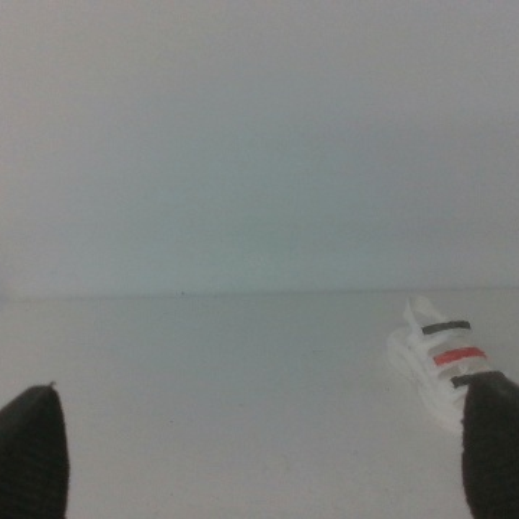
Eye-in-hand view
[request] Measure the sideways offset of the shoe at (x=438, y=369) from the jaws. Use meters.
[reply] right by 0.135
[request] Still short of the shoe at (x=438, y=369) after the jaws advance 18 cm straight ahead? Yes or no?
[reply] Yes
